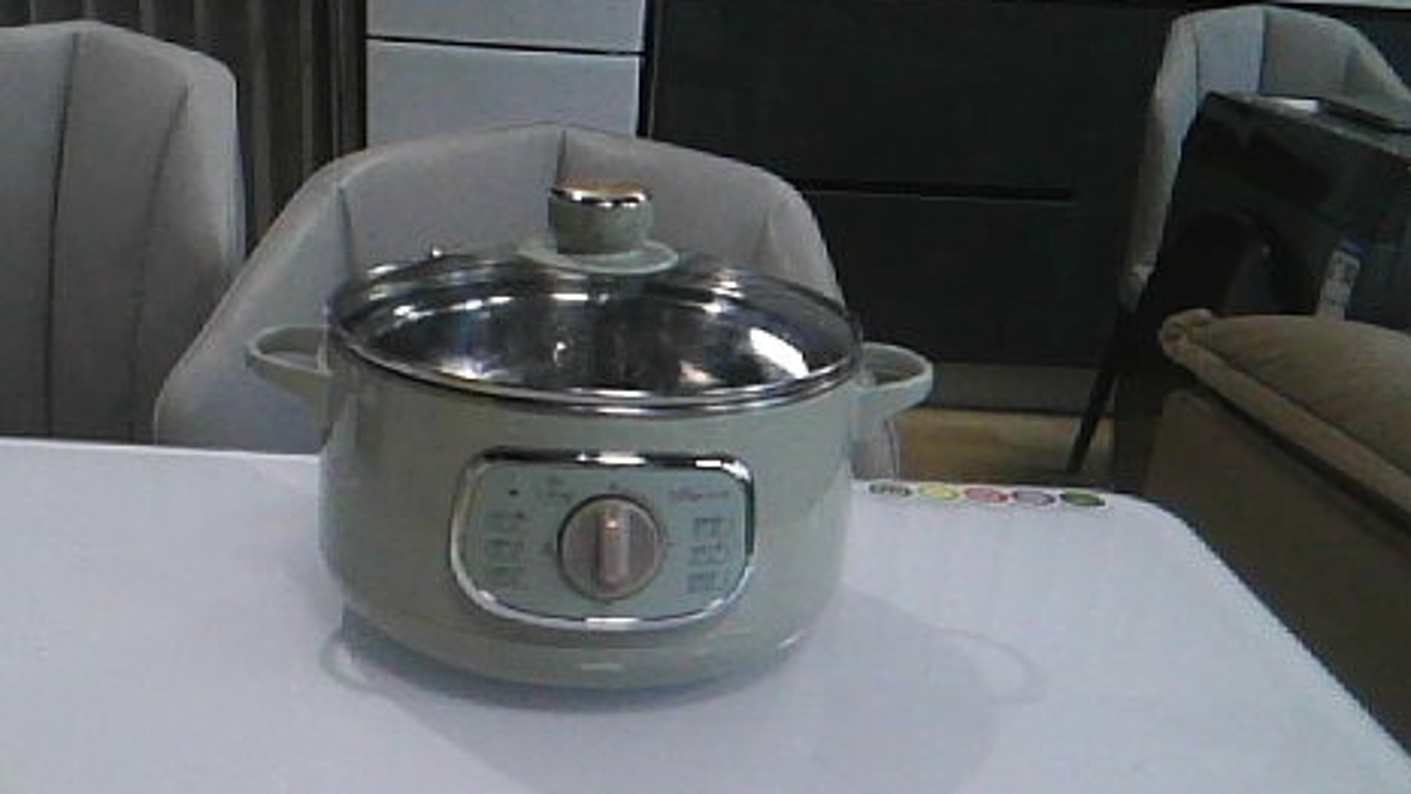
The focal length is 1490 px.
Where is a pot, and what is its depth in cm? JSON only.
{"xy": [588, 443], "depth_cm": 56.4}
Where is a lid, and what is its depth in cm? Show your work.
Position in the image: (631, 334)
Edge pixels: (334, 322), (852, 322)
Size in pixels = 852 - 334 = 518 px
Physical size: about 23.1 cm
Depth = focal length * physical size / size in pixels = 1490 * 23.1 / 518 = 66.4 cm
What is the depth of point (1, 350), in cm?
153.0
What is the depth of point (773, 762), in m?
0.603
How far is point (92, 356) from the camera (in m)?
1.493
